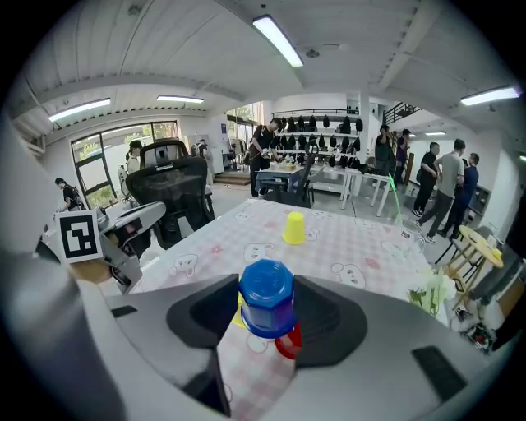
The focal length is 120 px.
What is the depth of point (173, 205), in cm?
75.1
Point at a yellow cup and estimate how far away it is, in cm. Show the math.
Pixel: (294, 231)
Edges: (294, 212), (294, 243)
Size in the image = 243 - 212 = 31 px
Real size ≈ 9.2 cm
Distance from the camera = focal length × real size / size in the image = 120 × 9.2 / 31 = 35.6 cm
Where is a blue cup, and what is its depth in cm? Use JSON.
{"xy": [269, 307], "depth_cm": 8.1}
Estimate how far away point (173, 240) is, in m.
0.812
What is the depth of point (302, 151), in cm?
272.4
